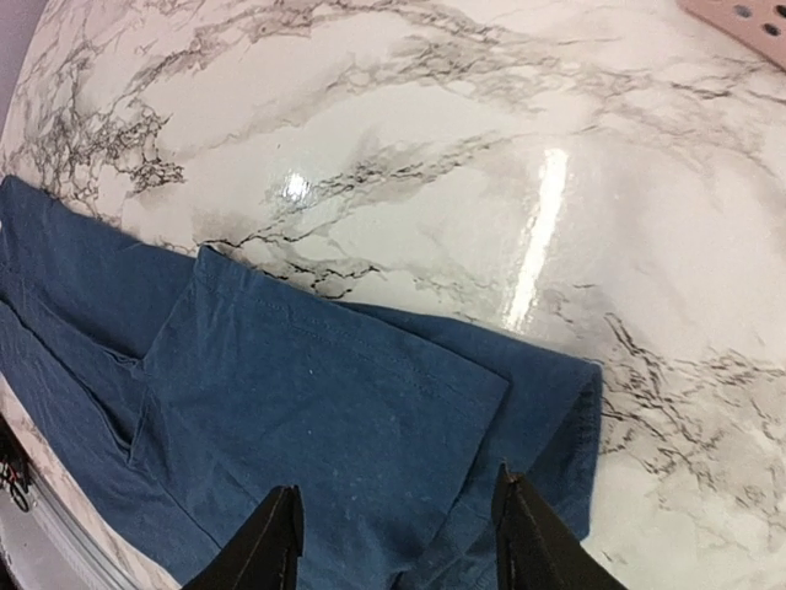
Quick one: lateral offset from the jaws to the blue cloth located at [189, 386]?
11.1cm to the left.
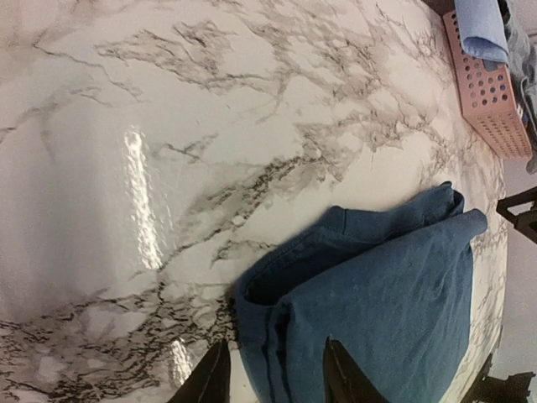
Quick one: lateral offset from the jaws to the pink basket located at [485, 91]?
28.5cm to the right.
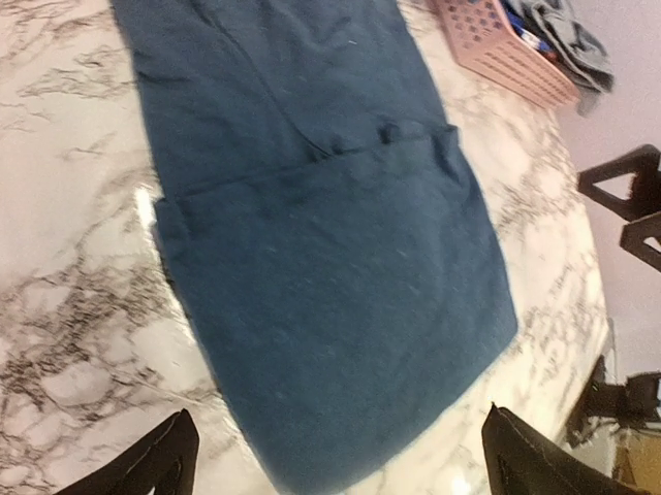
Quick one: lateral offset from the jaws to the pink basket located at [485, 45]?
16.1cm to the right.
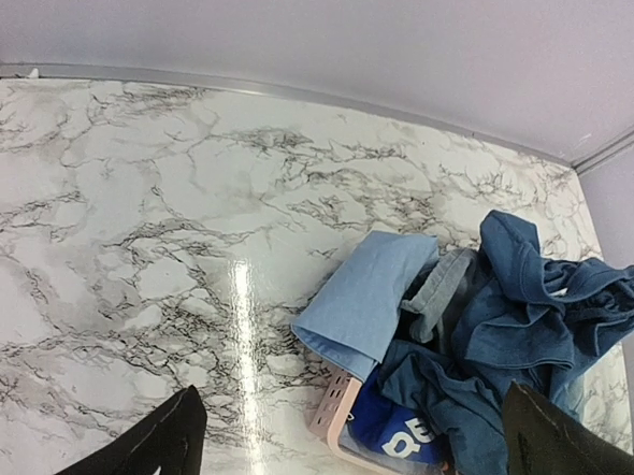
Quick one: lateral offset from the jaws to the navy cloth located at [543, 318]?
17.6cm to the right.
